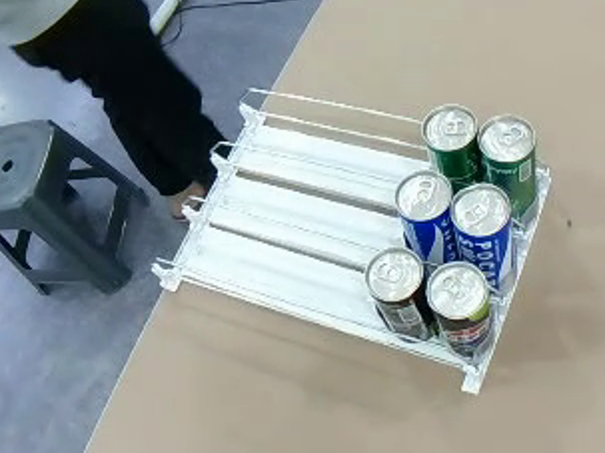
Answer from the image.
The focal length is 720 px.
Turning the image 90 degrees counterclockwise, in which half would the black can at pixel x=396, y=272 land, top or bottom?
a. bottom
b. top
b
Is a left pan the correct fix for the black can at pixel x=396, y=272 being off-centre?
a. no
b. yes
a
